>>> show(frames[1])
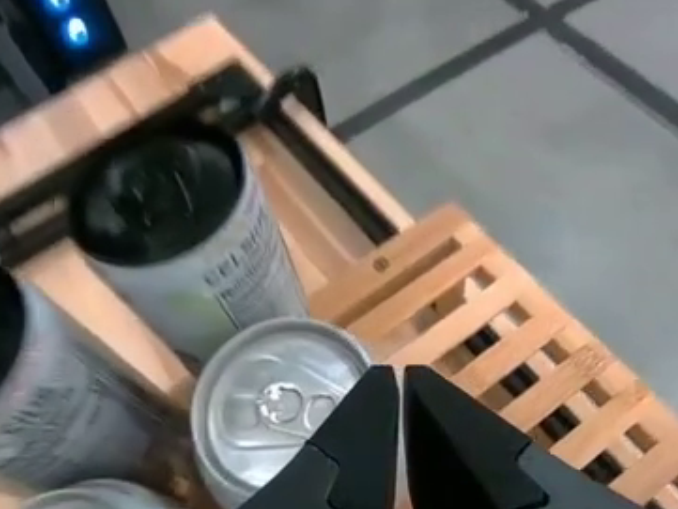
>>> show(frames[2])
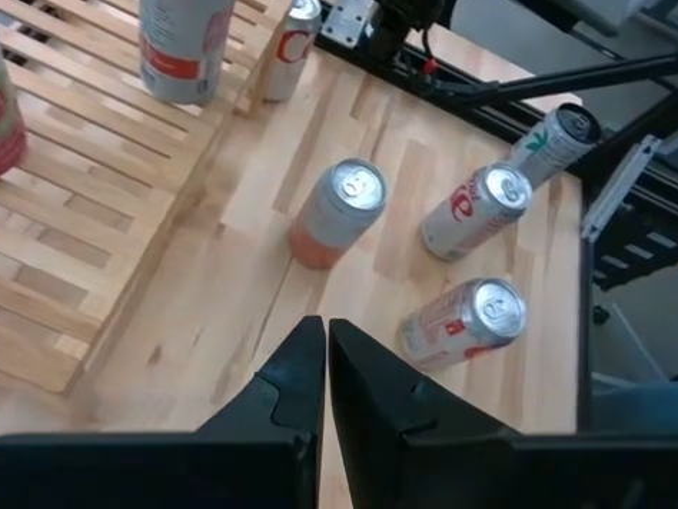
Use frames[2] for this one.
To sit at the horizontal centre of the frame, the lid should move left.
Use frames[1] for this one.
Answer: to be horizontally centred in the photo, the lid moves right.
